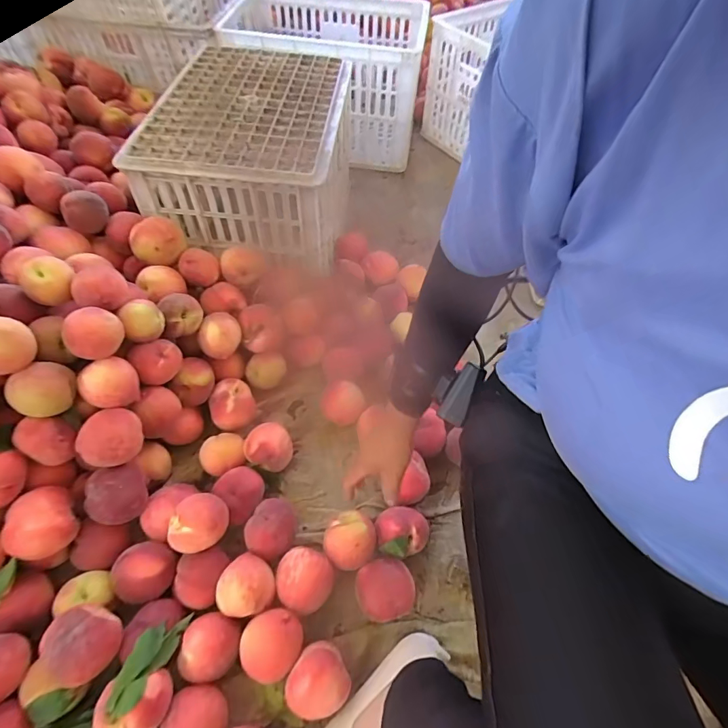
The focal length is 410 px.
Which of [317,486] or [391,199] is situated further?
[391,199]

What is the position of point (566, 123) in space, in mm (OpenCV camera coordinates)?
(80, -95, 164)

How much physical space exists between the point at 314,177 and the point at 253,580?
0.587m

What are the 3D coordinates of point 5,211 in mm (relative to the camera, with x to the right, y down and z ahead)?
(-526, -224, 609)

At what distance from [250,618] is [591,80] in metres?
0.617

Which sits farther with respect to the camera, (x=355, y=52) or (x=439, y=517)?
(x=355, y=52)

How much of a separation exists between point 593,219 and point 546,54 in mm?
68

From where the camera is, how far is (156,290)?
2.134 ft

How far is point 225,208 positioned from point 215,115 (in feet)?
0.511

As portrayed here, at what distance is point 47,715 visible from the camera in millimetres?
469

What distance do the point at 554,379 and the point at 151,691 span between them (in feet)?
1.735

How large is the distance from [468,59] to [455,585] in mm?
1301

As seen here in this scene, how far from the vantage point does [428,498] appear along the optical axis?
0.682m

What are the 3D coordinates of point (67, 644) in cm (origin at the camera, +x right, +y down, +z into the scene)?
(-32.4, 30.7, 45.3)

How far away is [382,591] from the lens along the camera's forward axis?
553 millimetres

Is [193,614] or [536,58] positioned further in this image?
[193,614]

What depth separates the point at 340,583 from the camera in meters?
0.609

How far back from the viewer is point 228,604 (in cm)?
52.1

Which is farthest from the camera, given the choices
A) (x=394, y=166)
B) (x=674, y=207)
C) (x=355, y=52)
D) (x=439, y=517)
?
(x=394, y=166)

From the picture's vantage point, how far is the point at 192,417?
0.675 m

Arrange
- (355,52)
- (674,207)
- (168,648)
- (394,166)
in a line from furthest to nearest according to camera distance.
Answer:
(394,166), (355,52), (168,648), (674,207)

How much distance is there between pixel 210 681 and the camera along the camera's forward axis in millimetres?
504

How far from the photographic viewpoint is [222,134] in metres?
0.683
